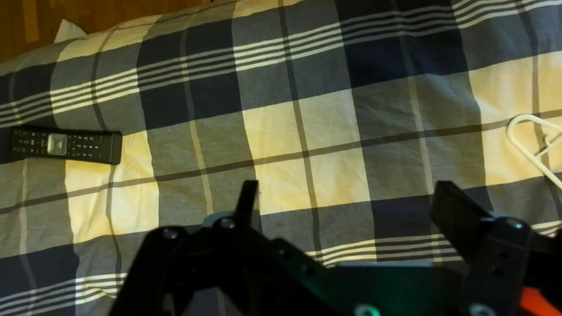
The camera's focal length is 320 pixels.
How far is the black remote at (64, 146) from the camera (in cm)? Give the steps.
Real size ~ 4.5 cm
Endpoints: (64, 158), (66, 130)
Apparent size = sqrt((66 - 64)**2 + (158 - 130)**2) = 28 px
Depth = focal length * real size / apparent size = 320 * 4.5 / 28 = 51.4 cm
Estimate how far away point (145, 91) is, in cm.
50.1
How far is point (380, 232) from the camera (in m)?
0.438
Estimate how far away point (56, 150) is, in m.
0.517
